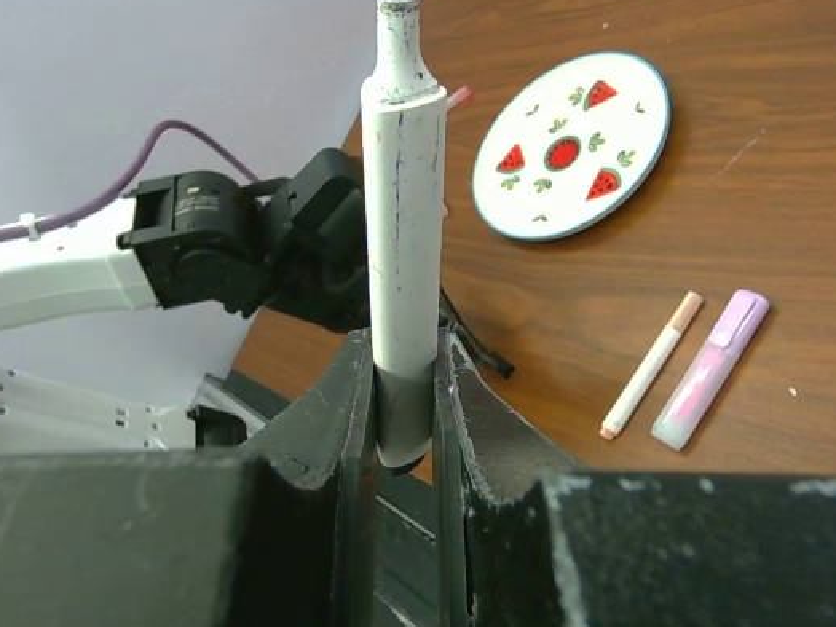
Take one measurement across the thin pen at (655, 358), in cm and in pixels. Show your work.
Actual size: about 12.0 cm
Edge pixels: (605, 436), (696, 296)
Apparent size = sqrt((696 - 605)^2 + (436 - 296)^2) = 167 px
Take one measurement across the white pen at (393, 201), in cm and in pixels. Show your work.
Actual size: about 1.2 cm
Edge pixels: (366, 201), (442, 201)
Apparent size = 442 - 366 = 76 px
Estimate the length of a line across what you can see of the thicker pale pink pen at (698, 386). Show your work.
Actual size: about 11.7 cm
Edge pixels: (663, 443), (757, 293)
Apparent size = sqrt((757 - 663)^2 + (443 - 293)^2) = 177 px
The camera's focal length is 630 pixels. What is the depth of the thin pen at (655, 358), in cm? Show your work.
Distance from the camera = focal length * actual size / apparent size = 630 * 12.0 / 167 = 45.3 cm
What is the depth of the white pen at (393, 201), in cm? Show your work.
Distance from the camera = focal length * actual size / apparent size = 630 * 1.2 / 76 = 9.9 cm
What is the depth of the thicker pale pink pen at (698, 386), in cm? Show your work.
Distance from the camera = focal length * actual size / apparent size = 630 * 11.7 / 177 = 41.6 cm
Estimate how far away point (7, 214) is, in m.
0.702
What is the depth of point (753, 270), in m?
0.436
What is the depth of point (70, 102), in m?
0.726
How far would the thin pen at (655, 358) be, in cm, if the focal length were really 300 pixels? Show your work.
Distance from the camera = focal length * actual size / apparent size = 300 * 12.0 / 167 = 21.6 cm
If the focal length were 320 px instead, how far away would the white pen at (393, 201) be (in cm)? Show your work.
Distance from the camera = focal length * actual size / apparent size = 320 * 1.2 / 76 = 5.1 cm
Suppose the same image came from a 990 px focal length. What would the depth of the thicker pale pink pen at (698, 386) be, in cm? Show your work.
Distance from the camera = focal length * actual size / apparent size = 990 * 11.7 / 177 = 65.4 cm
